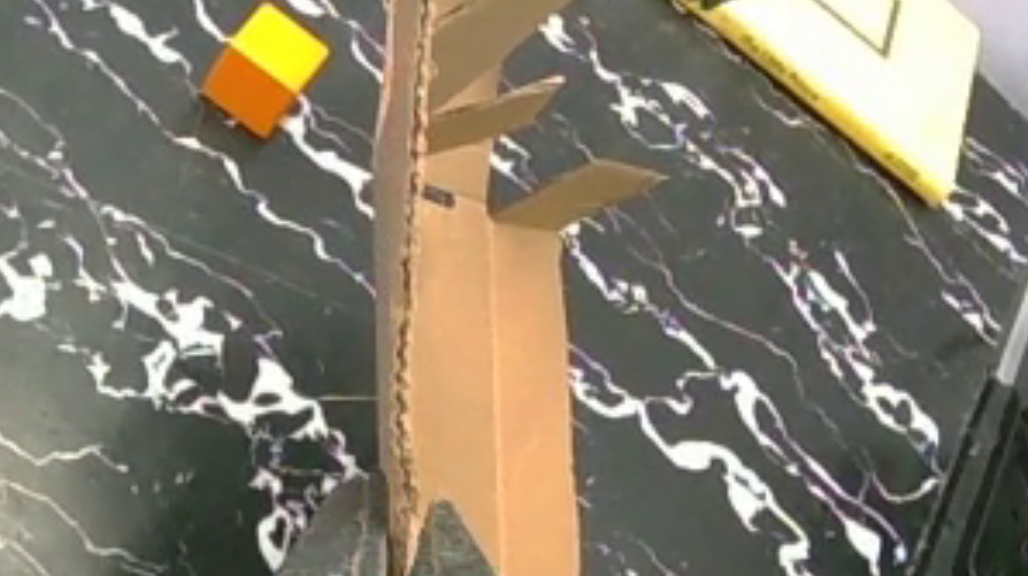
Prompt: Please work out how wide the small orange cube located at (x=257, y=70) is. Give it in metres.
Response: 0.031 m.

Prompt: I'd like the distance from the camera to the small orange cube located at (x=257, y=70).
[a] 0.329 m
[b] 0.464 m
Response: b

